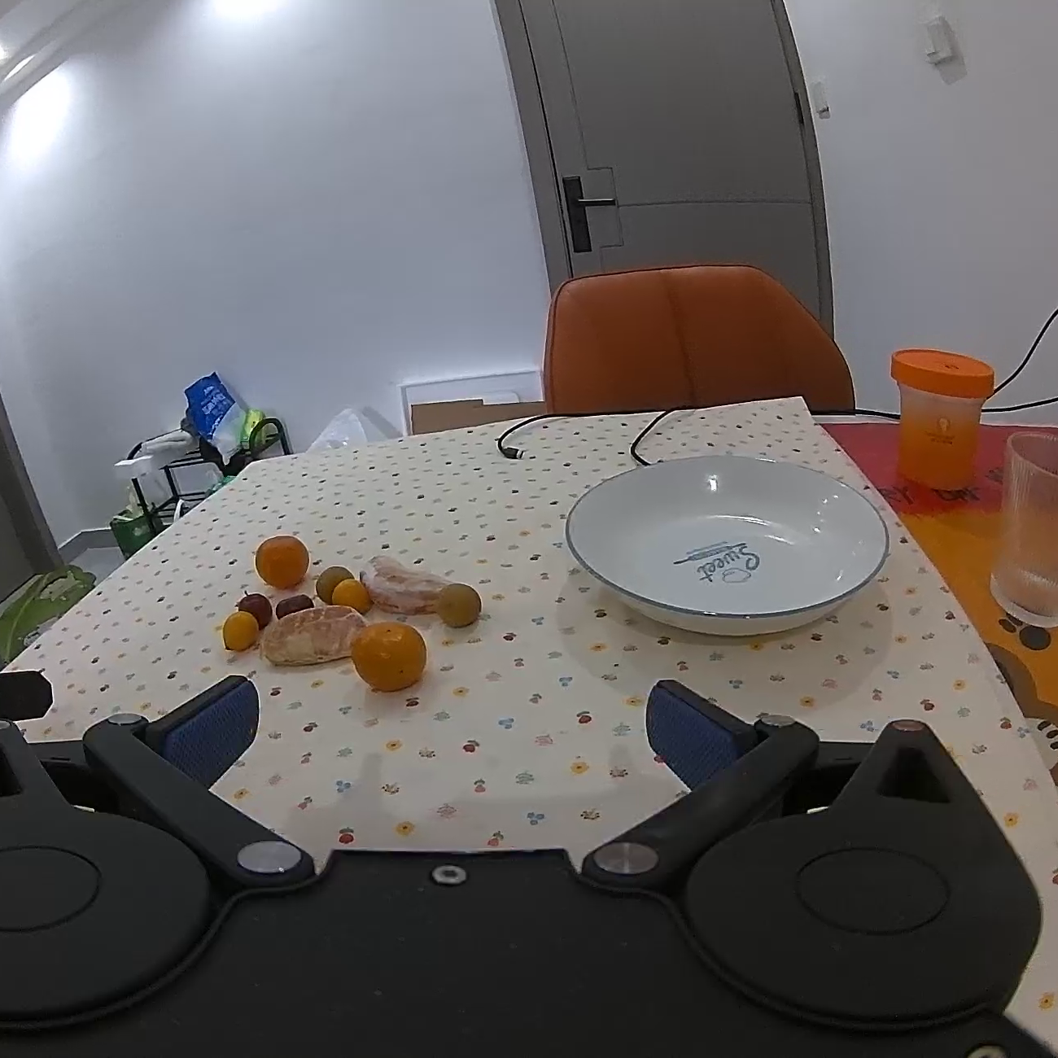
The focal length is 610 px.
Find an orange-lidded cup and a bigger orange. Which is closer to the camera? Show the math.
Orange-lidded cup: at (945, 391), depth ≈ 35.7 cm
Bigger orange: at (389, 655), depth ≈ 31.4 cm
Comparison: 31.4 < 35.7
Closer to the camera: bigger orange
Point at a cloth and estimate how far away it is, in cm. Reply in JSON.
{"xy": [520, 744], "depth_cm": 27.4}
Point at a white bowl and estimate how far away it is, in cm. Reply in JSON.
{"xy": [719, 545], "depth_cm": 38.4}
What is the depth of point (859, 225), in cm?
117.2
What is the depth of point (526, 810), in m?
0.24
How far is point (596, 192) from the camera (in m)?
1.54
